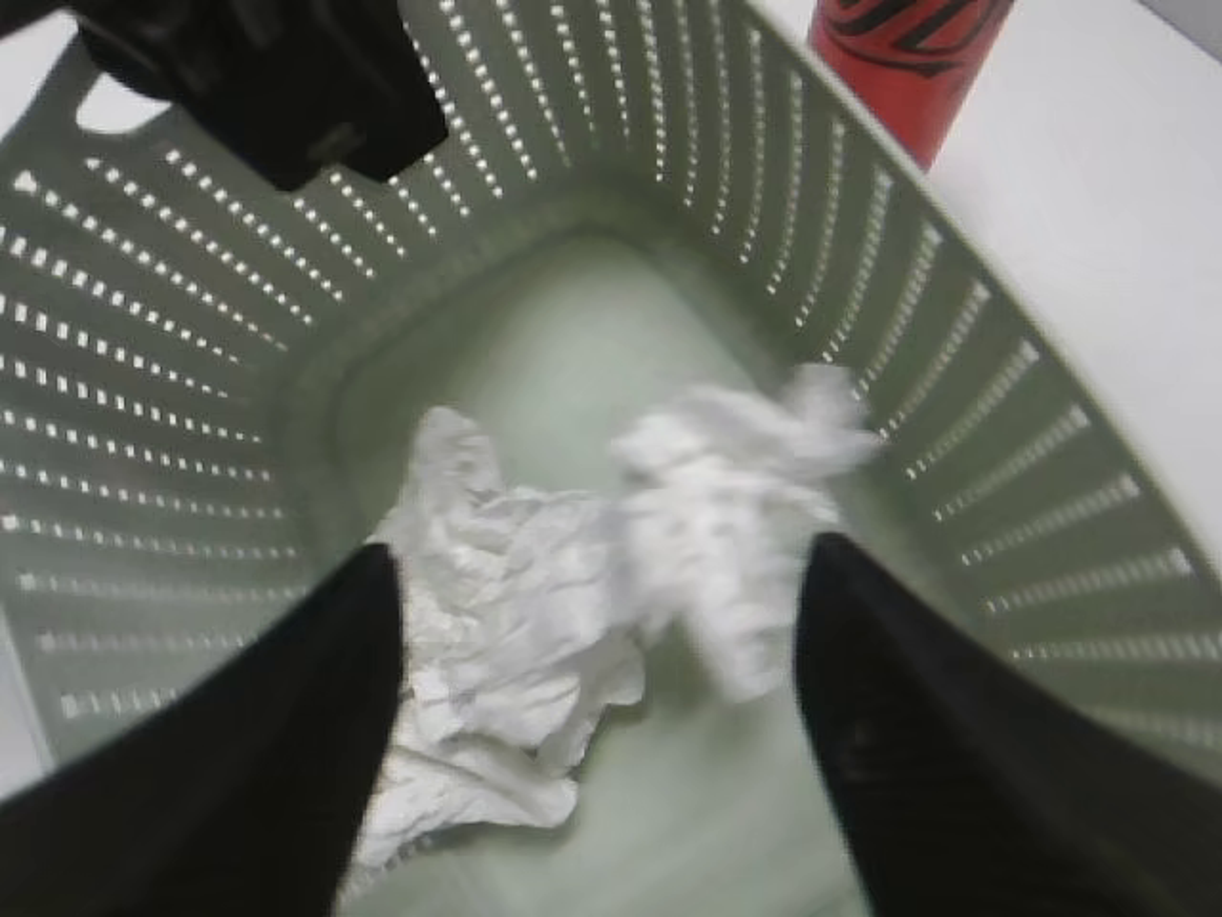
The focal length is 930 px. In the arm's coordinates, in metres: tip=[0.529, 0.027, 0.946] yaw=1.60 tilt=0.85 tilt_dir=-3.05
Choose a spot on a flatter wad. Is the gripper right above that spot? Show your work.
Flatter wad: at (480, 631)
Spot straight below the gripper: (638, 746)
Offset right in the picture ≈ -0.045 m
Offset up in the picture ≈ 0.031 m
Picture right, in the arm's axes = (cos(yaw), sin(yaw)) = (cos(1.60), sin(1.60)) = (-0.029, 1.000)
Picture up, in the arm's axes = (-sin(yaw), cos(yaw)) = (-1.000, -0.029)
Move = offset right · picture right + offset up · picture up = -0.045 · (-0.029, 1.000) + 0.031 · (-1.000, -0.029) = (-0.030, -0.046) m
New position = tip + move = (0.529, 0.027) + (-0.030, -0.046) = (0.499, -0.019) m
Length of the move = √((-0.030)² + (-0.046)²) = 0.055 m
Lined up (within 0.02 m)? 0.055 ≥ 0.02, so no
